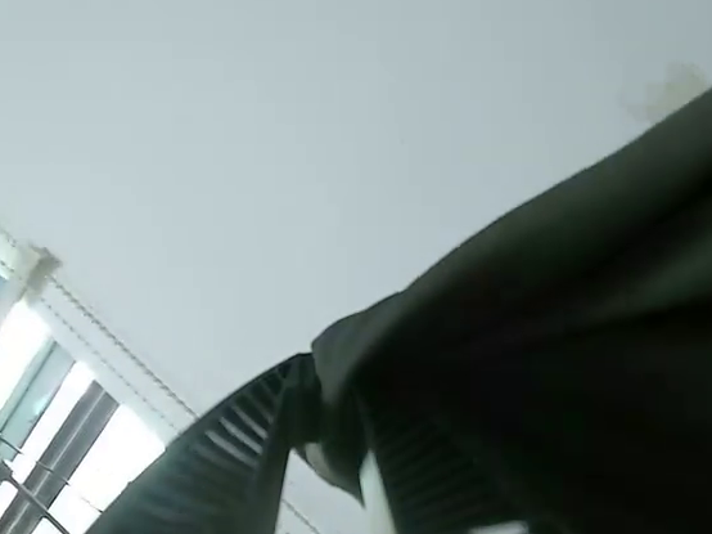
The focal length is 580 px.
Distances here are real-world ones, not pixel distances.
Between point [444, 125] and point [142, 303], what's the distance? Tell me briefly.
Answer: The distance of point [444, 125] from point [142, 303] is about 372 mm.
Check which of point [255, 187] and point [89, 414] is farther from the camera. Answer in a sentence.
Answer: In terms of distance to the camera, between point [255, 187] and point [89, 414] the larger belongs to point [89, 414].
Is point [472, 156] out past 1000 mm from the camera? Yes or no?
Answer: no
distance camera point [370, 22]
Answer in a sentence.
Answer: From the viewpoint of this photo, point [370, 22] is 500 mm away.
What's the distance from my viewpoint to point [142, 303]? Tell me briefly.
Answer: The camera is separated from point [142, 303] by 632 mm.
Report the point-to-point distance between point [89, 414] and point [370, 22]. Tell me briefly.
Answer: The distance of point [89, 414] from point [370, 22] is about 1123 mm.
